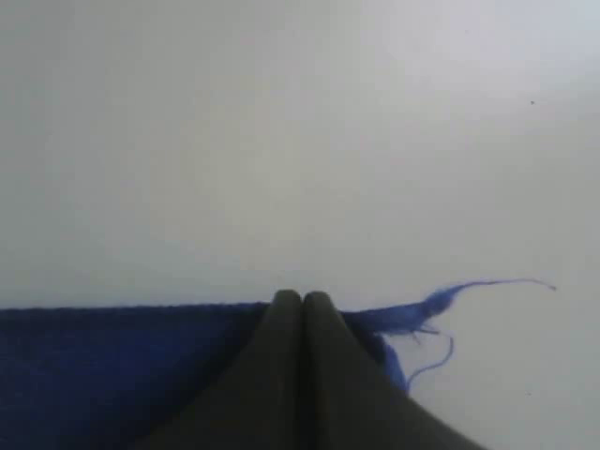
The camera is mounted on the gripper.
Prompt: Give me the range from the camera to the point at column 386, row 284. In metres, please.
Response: about 0.136 m

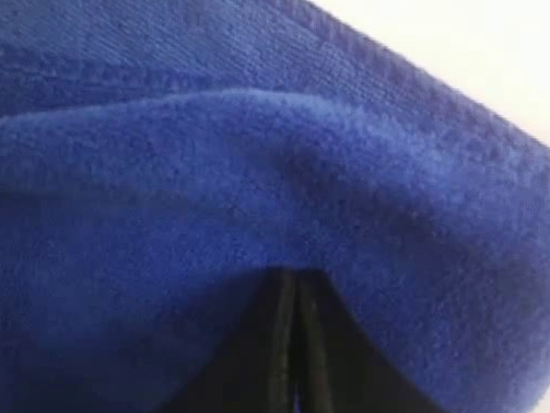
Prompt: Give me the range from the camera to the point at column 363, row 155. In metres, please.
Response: about 0.109 m

